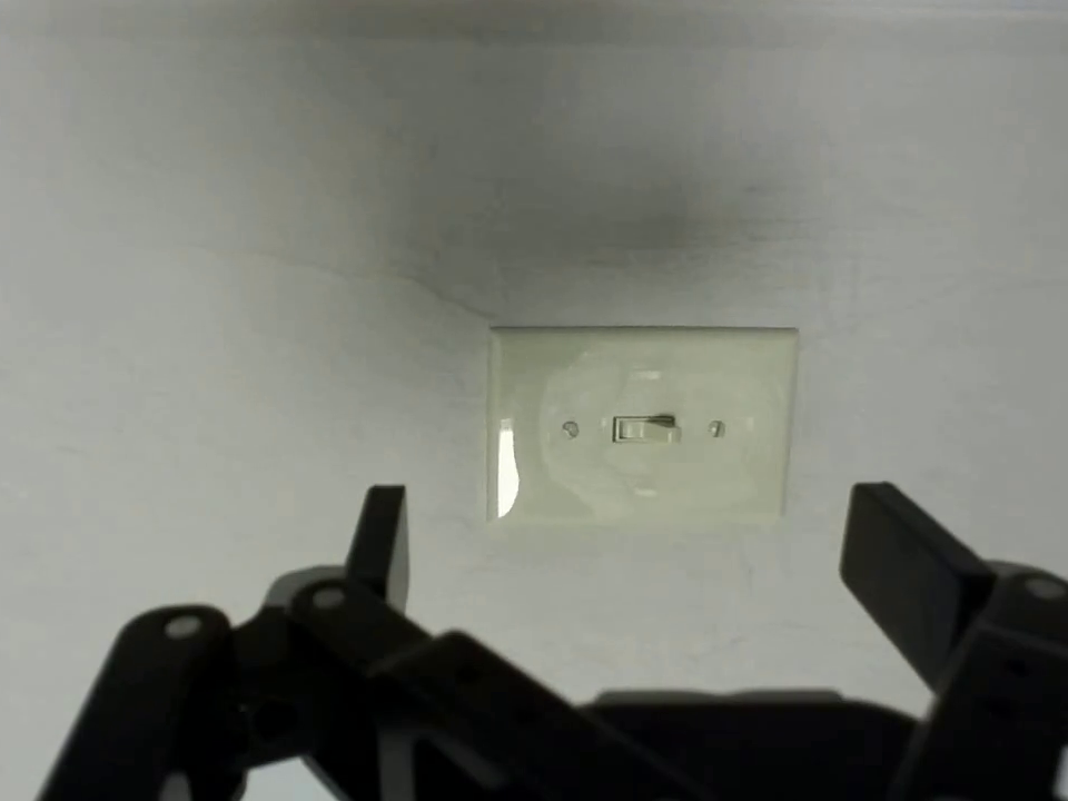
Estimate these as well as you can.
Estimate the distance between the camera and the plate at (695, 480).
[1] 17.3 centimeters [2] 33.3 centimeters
[2]
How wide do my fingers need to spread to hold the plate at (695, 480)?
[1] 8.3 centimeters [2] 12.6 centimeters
[1]
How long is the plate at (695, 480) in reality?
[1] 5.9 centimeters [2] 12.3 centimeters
[2]
